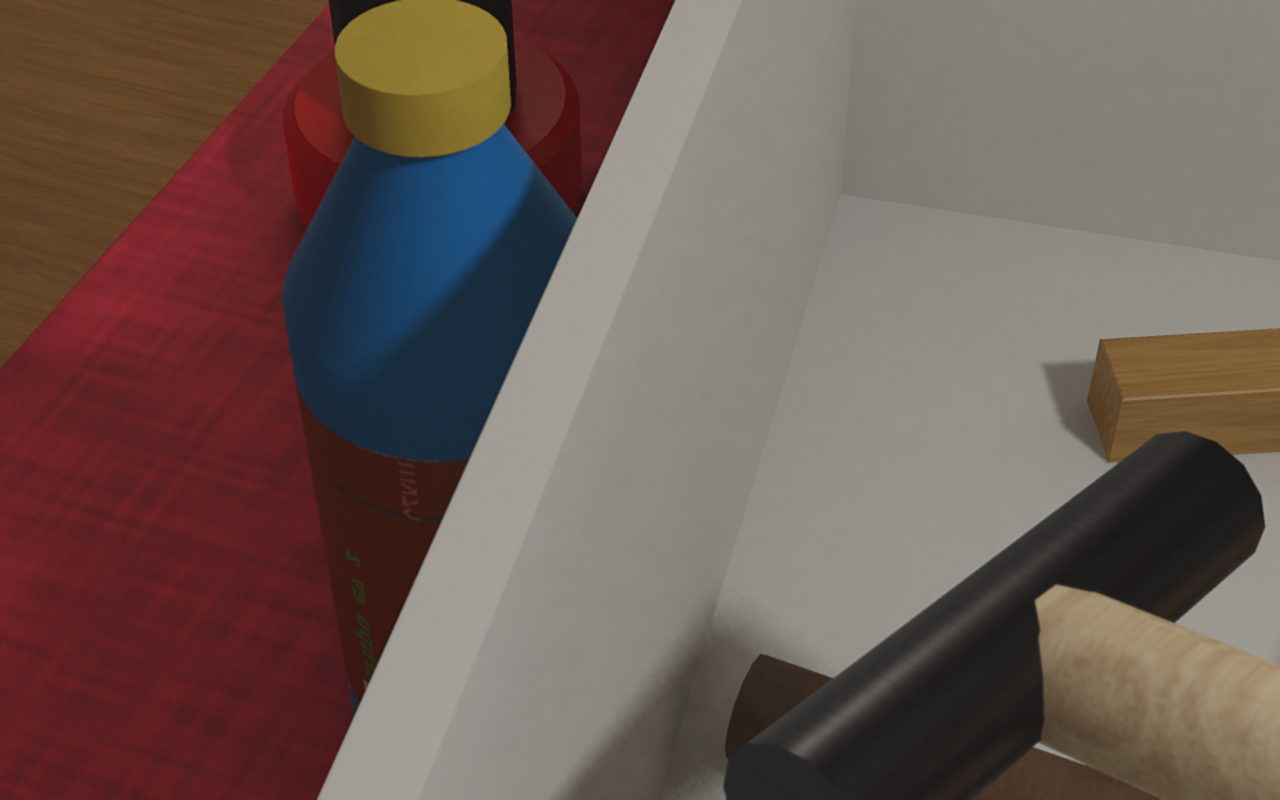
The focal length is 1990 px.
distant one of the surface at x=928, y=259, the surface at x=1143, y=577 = the surface at x=928, y=259
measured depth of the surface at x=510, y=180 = 36 cm
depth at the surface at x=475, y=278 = 36 cm
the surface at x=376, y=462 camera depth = 38 cm
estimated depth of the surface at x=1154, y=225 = 58 cm
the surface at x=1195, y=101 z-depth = 55 cm
